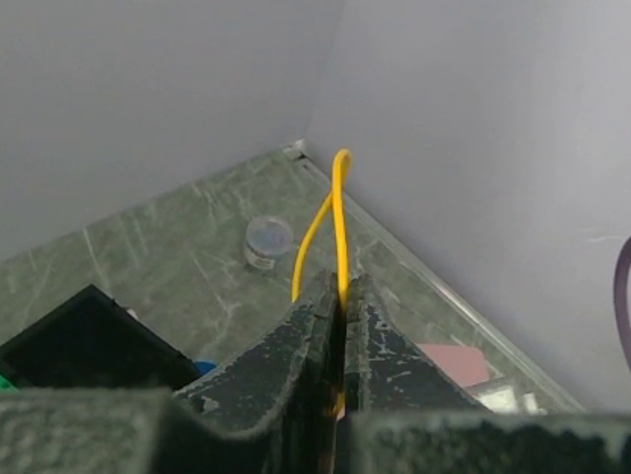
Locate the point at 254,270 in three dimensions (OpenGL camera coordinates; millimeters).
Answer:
(-75, -42, -854)

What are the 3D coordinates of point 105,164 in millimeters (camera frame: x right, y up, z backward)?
(-244, 86, -786)

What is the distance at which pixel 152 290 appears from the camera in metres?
0.797

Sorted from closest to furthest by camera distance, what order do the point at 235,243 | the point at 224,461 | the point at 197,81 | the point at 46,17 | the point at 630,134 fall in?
the point at 224,461 → the point at 46,17 → the point at 630,134 → the point at 197,81 → the point at 235,243

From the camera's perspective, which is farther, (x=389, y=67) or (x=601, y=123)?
(x=389, y=67)

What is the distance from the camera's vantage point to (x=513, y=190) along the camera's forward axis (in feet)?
2.688

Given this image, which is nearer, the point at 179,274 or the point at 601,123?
the point at 601,123

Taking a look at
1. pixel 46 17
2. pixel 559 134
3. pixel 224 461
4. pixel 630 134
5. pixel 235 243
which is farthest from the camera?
pixel 235 243

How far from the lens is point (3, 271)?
2.516 feet

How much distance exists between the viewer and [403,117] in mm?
899

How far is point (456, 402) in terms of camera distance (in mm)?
78

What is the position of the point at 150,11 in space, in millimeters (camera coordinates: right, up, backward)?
(-168, 232, -677)

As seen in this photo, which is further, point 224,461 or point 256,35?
point 256,35

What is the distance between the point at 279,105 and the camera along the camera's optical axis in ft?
3.125

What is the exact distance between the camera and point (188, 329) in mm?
773

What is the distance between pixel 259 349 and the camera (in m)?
0.098

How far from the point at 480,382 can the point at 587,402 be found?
17.6 centimetres

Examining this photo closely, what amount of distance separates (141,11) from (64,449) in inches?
27.48

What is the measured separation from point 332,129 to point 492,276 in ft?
1.086

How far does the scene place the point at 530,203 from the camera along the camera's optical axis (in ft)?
2.655

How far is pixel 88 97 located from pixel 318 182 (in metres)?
0.389

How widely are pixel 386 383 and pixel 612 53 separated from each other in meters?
0.689

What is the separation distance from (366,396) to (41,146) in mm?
697
